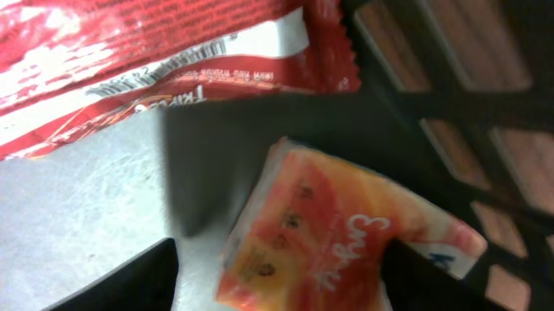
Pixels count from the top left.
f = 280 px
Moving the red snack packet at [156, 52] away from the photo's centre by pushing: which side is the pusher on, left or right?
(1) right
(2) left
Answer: (1) right
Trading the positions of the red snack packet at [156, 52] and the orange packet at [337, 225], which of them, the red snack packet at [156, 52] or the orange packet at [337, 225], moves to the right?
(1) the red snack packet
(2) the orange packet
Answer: (1) the red snack packet
